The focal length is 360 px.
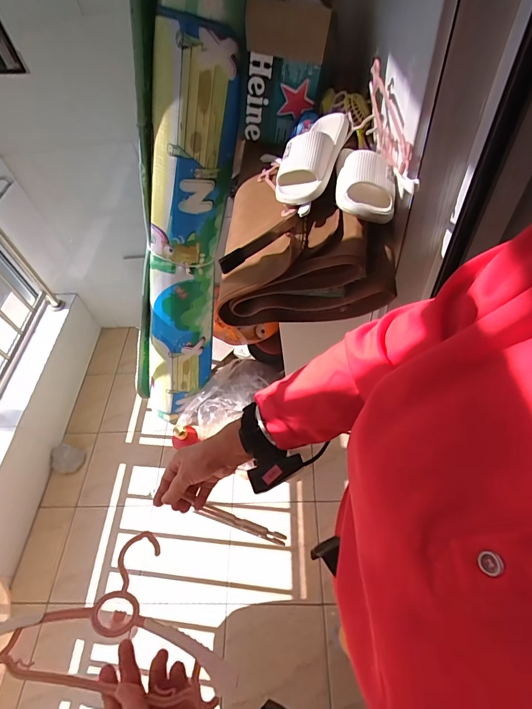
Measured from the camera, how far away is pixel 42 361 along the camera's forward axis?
4.837 ft

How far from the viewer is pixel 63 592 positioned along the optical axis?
1.19 meters

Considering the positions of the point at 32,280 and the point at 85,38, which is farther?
the point at 32,280

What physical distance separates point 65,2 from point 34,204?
661 mm

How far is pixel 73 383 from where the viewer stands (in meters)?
1.81

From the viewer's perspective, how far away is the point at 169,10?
2.293 ft

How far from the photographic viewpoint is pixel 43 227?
1446 millimetres

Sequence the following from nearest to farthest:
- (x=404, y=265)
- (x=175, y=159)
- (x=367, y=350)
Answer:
(x=367, y=350) → (x=404, y=265) → (x=175, y=159)

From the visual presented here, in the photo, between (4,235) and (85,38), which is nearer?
(85,38)

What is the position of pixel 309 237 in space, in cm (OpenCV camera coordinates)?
(8.1, -21.8, 67.1)

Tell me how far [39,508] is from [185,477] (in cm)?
123.6

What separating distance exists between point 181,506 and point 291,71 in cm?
86.6

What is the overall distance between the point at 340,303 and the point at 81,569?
49.64 inches

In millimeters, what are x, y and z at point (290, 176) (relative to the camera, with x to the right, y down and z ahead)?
(46, -331, 670)

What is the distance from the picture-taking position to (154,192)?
0.91m

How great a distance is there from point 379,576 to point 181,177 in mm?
878

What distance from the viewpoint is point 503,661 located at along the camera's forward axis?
171 millimetres

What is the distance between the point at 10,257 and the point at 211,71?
1.14 metres

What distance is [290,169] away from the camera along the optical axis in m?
0.69

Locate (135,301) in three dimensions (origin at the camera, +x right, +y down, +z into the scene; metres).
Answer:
(-0.595, -0.242, 1.637)

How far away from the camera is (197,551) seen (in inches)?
47.22

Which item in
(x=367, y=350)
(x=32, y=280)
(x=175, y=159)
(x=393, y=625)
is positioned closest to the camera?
(x=393, y=625)
